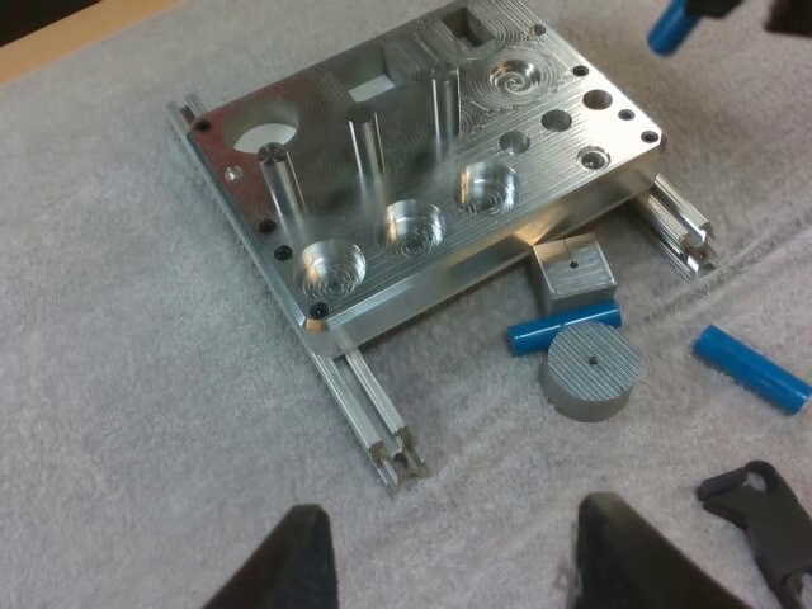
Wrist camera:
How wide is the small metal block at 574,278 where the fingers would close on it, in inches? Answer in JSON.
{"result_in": 1.7}
